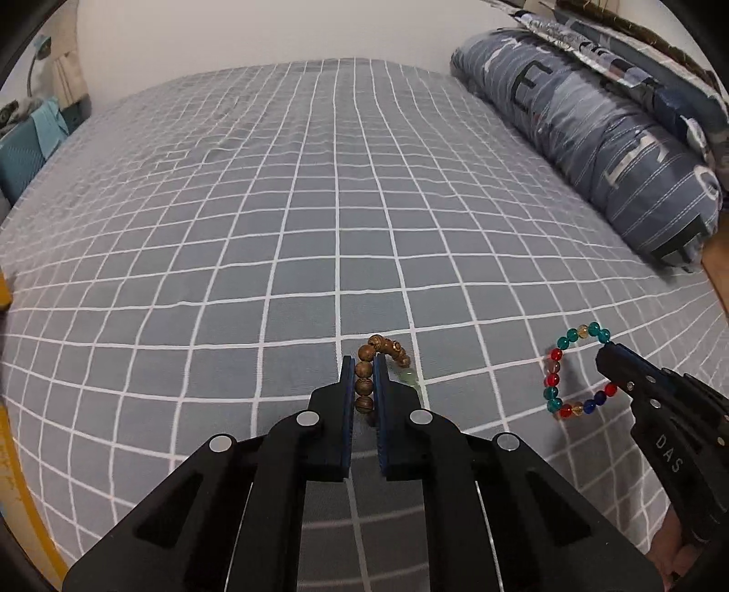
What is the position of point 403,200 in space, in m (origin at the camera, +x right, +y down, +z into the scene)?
(0.044, -0.108, 0.290)

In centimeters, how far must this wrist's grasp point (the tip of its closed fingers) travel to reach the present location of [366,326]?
5.5

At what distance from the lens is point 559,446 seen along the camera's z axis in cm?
13.6

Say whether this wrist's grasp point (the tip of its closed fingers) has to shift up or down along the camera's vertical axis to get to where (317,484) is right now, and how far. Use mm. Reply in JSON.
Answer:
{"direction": "down", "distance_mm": 60}

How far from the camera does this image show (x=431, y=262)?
23.0 cm

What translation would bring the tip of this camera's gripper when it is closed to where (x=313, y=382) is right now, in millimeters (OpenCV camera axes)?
(-28, 13, 24)

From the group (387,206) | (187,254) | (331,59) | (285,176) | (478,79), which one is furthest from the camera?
(331,59)

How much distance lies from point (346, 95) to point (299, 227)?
0.496m

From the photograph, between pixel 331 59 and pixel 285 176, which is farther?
pixel 331 59

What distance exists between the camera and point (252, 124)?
1.362ft

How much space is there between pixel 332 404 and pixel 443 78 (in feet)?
3.236

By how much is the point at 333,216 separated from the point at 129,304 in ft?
0.666

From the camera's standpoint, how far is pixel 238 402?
5.54 inches

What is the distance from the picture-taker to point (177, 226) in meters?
0.233

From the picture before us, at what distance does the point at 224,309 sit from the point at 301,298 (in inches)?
2.20

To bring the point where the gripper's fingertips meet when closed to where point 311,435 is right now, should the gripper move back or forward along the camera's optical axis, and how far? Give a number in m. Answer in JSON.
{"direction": "back", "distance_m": 0.063}

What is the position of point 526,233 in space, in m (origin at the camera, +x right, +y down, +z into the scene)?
(0.189, -0.076, 0.278)

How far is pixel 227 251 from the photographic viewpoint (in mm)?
216

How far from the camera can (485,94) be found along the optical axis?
1.999ft

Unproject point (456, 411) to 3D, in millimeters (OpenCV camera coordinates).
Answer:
(55, 66, 150)

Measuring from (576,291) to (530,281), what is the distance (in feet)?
0.207

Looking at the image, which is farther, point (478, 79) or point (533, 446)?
point (478, 79)

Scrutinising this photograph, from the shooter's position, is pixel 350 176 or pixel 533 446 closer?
pixel 533 446

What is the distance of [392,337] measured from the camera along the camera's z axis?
7.02 inches

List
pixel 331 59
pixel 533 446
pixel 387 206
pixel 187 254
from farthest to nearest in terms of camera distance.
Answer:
1. pixel 331 59
2. pixel 387 206
3. pixel 187 254
4. pixel 533 446

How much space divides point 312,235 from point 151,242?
167mm

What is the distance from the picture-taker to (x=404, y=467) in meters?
0.061
